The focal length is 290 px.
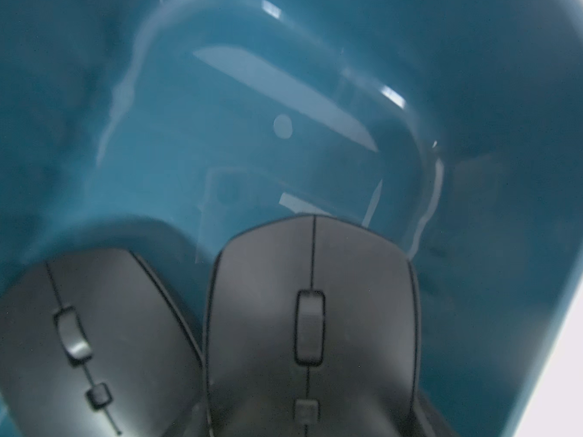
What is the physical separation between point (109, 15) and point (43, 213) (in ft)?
0.189

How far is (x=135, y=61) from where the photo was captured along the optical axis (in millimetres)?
99

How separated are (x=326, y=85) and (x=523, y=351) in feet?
0.367

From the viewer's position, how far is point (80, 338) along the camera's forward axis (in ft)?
0.317

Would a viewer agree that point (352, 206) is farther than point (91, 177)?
Yes

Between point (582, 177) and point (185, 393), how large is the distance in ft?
0.461

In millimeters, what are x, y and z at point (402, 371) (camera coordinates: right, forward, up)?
(27, 67, -34)

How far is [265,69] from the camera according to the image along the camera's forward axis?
11.2cm

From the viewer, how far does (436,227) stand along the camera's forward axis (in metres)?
0.130

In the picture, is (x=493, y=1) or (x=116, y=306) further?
(x=116, y=306)

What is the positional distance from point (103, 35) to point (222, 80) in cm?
3.6

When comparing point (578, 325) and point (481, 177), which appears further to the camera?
point (578, 325)

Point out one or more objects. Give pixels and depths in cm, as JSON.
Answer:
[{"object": "black mouse", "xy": [310, 343], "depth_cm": 6.8}]

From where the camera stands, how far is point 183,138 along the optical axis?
0.358ft

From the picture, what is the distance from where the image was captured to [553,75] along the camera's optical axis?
8.0 cm

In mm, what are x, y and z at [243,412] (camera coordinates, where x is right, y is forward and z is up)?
(-11, 70, -43)

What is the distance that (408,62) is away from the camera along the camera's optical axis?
4.24 inches

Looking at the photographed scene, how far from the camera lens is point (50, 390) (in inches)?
3.55
